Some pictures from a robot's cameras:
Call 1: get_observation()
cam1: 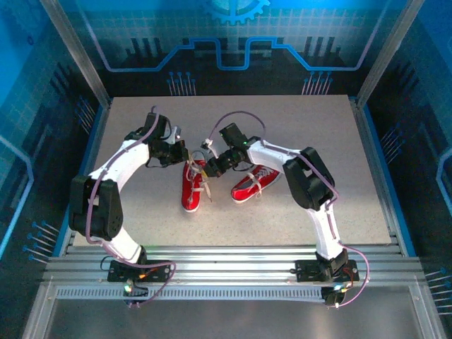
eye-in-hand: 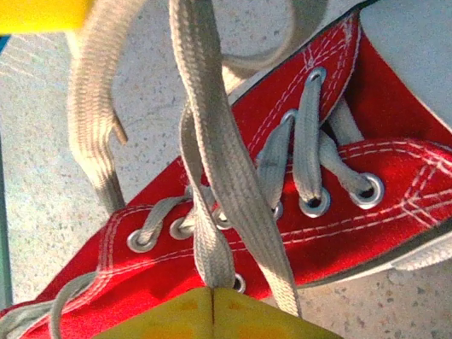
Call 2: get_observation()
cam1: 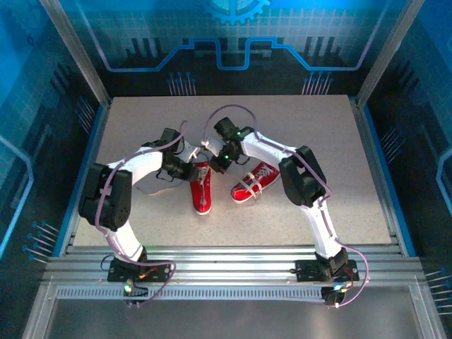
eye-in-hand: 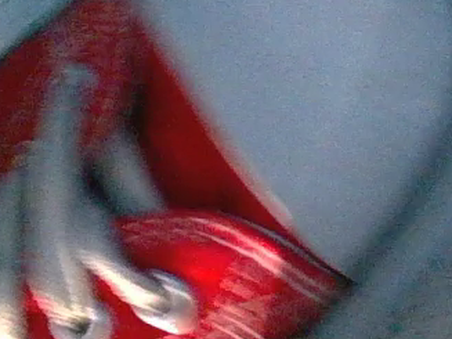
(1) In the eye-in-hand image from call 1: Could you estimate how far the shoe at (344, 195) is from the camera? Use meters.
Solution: Approx. 0.100m
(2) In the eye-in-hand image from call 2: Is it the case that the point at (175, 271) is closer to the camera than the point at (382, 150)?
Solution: Yep
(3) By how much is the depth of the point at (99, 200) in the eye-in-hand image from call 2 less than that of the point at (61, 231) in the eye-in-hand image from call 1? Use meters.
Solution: 0.166m
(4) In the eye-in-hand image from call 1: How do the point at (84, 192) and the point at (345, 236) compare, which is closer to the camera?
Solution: The point at (345, 236)
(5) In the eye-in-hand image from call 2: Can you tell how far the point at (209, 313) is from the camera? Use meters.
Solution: Approx. 0.085m
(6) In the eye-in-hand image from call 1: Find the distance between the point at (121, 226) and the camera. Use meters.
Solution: Approx. 0.116m
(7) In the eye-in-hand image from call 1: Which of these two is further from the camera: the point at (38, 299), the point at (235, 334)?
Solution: The point at (38, 299)
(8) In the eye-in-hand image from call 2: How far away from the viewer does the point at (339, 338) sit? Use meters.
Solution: Approx. 0.116m
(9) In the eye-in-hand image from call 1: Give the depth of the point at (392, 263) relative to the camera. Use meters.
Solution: Approx. 0.098m
